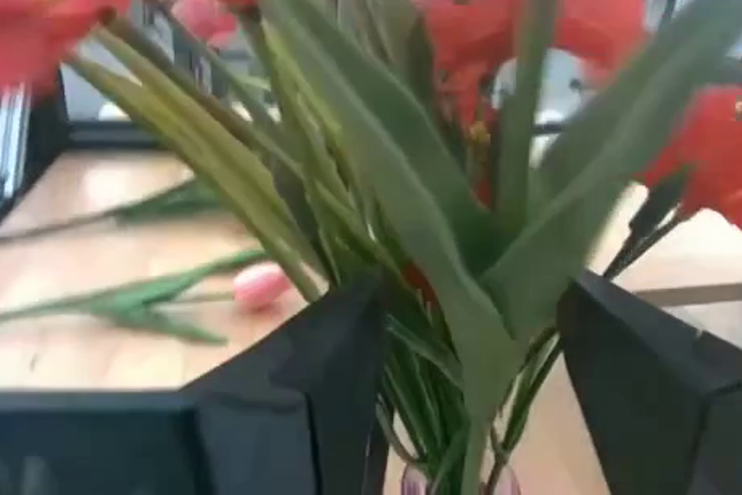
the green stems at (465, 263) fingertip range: 15mm
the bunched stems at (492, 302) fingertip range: 11mm
